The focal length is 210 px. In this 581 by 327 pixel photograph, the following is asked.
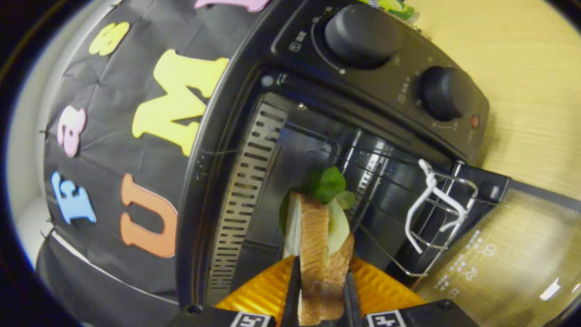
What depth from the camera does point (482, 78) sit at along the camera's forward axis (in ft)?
0.438

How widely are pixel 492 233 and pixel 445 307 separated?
0.319 ft

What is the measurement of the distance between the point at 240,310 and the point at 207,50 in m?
0.762

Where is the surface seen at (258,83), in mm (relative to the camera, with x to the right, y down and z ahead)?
(-14, -37, 80)

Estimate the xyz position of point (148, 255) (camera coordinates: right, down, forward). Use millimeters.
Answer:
(-606, 406, 659)

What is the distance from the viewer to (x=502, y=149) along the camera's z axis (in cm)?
10.2

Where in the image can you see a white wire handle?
(430, 183)

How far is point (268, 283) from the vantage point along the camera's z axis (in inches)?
3.82

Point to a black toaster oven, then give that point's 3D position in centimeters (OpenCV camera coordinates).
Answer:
[354,86], at (2.6, -3.8, 8.1)

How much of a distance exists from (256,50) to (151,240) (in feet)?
2.888

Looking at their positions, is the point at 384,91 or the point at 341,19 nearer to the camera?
the point at 341,19

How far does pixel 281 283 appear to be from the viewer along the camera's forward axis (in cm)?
9.7

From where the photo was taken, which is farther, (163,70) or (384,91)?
(163,70)

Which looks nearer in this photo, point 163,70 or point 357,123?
point 357,123

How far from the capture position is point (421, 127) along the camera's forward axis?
0.093 meters

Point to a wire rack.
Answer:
(380, 196)

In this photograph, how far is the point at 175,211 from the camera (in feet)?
2.111

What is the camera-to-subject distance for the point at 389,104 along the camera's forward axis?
86mm

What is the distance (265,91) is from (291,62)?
0.017m

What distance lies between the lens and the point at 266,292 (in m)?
0.088
